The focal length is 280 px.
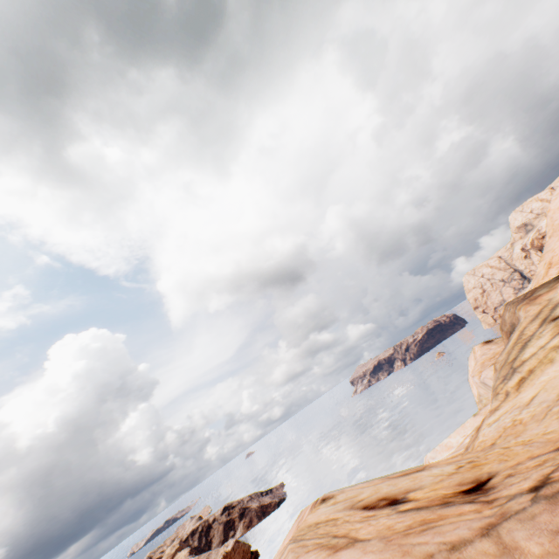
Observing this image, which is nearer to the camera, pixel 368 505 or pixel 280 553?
pixel 280 553

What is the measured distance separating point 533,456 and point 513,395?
6073 mm

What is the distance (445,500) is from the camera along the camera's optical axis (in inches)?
181

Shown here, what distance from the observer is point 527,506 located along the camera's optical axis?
3.39 m

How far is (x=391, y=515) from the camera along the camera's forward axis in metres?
4.64

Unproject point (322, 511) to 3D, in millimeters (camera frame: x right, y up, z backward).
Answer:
(950, -5095, -6141)

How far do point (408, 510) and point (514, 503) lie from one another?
1691 mm

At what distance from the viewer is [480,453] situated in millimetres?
6875

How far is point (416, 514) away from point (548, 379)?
25.1ft

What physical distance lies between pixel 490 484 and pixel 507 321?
13.7 m

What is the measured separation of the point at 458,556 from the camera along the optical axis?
3.07 m

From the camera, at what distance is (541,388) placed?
845 centimetres

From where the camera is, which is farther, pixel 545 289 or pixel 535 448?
pixel 545 289

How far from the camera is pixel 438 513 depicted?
418 cm

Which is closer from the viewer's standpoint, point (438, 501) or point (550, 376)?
point (438, 501)

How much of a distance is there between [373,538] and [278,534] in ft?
311

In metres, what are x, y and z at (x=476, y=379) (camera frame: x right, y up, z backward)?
(17.64, -8.96, -25.03)

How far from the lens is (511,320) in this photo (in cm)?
1455

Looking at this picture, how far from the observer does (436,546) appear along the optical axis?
329 cm

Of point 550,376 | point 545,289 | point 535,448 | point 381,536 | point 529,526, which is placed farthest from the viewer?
point 545,289

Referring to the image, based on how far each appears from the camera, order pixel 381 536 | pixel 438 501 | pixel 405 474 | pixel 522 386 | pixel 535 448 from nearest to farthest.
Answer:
pixel 381 536, pixel 438 501, pixel 535 448, pixel 405 474, pixel 522 386

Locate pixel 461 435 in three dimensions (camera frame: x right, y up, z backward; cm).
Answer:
(1216, -1041, -1866)

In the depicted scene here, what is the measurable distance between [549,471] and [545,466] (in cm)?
28
